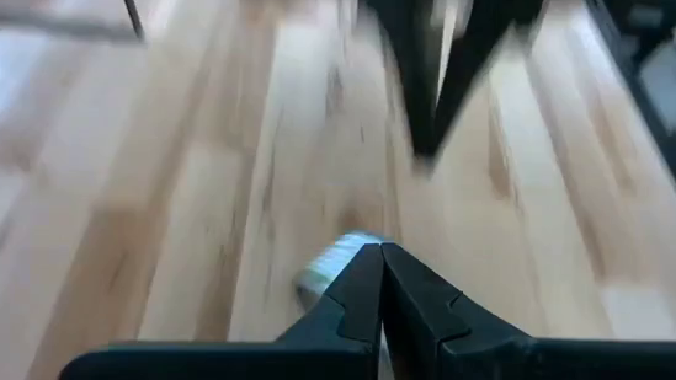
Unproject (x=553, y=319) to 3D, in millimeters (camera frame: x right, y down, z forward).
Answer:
(124, 75, 225)

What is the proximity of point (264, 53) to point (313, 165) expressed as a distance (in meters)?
0.113

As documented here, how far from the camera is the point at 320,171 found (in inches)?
10.32

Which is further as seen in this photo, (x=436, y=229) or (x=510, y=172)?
(x=510, y=172)

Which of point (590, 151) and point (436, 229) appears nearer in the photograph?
point (436, 229)

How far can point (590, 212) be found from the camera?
0.269m

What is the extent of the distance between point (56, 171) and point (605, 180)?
0.368m

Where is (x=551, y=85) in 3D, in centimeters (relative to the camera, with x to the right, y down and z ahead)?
(18.3, -9.0, 33.8)

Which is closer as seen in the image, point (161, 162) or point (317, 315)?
point (317, 315)

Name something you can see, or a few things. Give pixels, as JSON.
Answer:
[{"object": "tin", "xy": [329, 262]}]

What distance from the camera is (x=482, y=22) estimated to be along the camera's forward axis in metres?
0.145

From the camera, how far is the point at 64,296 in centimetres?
20.2

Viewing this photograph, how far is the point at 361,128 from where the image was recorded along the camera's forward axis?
0.287m

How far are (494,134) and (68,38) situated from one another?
32.7cm

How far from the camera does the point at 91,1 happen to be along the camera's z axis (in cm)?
32.5

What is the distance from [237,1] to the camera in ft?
1.142

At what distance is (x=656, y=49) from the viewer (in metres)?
0.568

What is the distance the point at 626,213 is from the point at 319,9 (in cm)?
29.4
